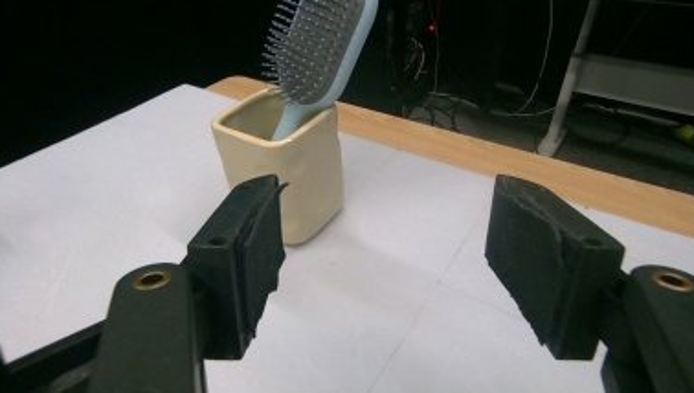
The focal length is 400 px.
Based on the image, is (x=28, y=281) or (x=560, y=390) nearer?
(x=560, y=390)

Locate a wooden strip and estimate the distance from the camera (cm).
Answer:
(535, 171), 44.1 cm

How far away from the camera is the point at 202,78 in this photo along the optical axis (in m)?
1.430

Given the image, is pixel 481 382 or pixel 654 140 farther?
pixel 654 140

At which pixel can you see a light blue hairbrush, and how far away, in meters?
[322,37], 0.296 meters

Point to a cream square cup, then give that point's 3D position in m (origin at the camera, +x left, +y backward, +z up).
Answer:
(285, 162), at (0.044, -0.290, 0.025)

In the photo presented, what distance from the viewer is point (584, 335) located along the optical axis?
7.4cm

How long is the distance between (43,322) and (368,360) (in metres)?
0.249

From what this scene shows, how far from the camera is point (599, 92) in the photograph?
4.759 ft

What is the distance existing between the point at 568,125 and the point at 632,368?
78.01 inches

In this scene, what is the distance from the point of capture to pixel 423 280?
31.3 cm

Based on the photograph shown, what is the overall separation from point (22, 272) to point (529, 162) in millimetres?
513

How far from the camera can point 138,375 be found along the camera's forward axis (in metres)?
0.049

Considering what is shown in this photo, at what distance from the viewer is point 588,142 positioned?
165.6 centimetres

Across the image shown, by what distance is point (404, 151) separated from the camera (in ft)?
1.495

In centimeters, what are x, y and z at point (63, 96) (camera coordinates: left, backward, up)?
(74.6, -105.4, 26.4)

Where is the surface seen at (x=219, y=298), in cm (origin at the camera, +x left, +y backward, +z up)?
(2.3, -7.3, -1.9)

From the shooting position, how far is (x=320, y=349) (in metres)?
0.274

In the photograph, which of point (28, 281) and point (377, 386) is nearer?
point (377, 386)

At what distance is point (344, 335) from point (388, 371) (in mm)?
40
